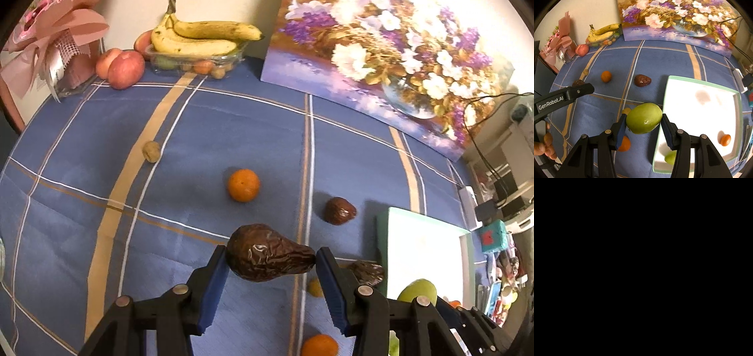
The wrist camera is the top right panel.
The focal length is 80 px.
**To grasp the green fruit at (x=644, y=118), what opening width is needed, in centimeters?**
4.7 cm.

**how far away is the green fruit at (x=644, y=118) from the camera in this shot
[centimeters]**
9.1 cm.

